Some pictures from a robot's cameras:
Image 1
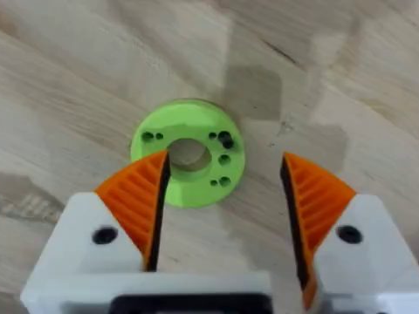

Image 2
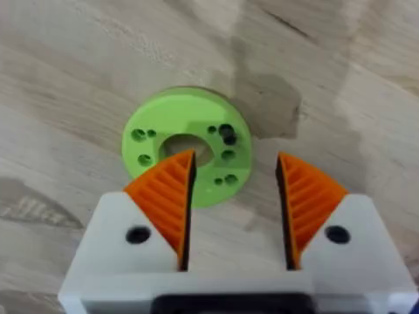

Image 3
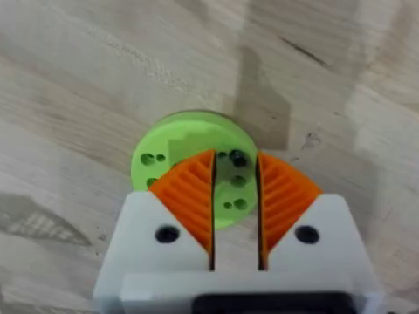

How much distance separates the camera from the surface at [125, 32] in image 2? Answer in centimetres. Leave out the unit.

20

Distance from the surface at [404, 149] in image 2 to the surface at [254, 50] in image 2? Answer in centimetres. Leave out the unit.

13

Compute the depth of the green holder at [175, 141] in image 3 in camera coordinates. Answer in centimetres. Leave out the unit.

20

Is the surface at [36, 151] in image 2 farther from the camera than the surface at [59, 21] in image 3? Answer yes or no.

Yes.

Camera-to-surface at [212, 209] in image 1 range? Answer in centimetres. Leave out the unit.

29

